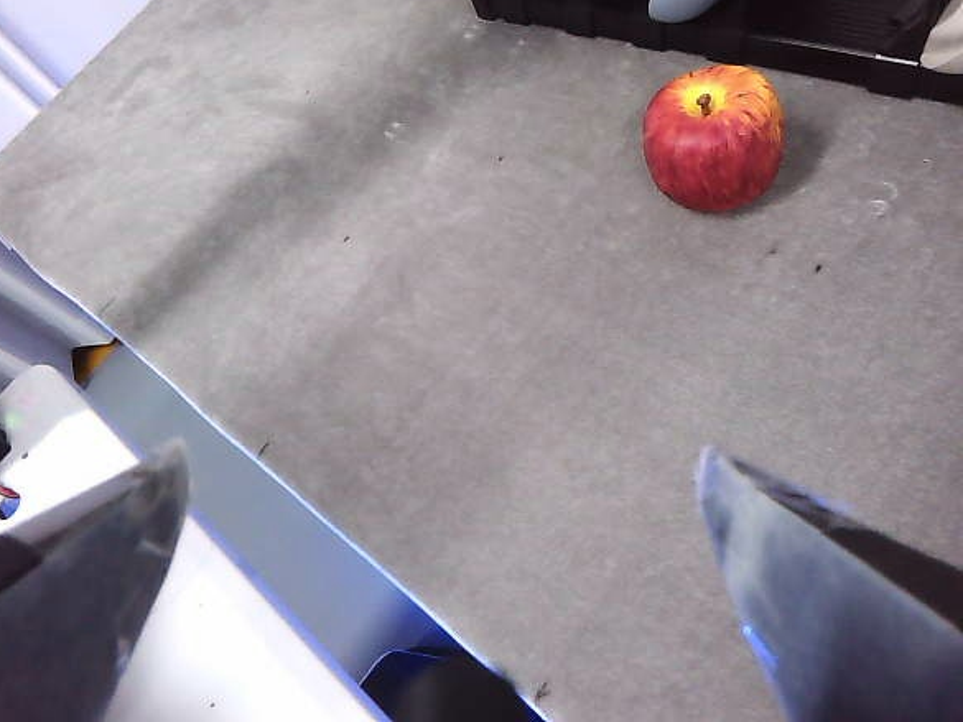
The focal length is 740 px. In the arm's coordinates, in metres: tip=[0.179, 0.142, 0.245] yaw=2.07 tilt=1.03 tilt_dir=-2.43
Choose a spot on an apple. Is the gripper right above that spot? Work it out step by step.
Apple: at (715, 137)
Where the gripper would land: (625, 695)
Gap right in the picture ≈ 0.085 m
Gap up in the picture ≈ 0.237 m
Picture right, in the arm's axes = (cos(yaw), sin(yaw)) = (cos(2.07), sin(2.07)) = (-0.479, 0.878)
Picture up, in the arm's axes = (-sin(yaw), cos(yaw)) = (-0.878, -0.479)
Move = gap right · picture right + gap up · picture up = 0.085 · (-0.479, 0.878) + 0.237 · (-0.878, -0.479) = (-0.249, -0.039) m
New position = tip + move = (0.179, 0.142) + (-0.249, -0.039) = (-0.070, 0.103) m
Length of the move = √((-0.249)² + (-0.039)²) = 0.252 m
Lined up (within 0.02 m)? 0.252 ≥ 0.02, so no
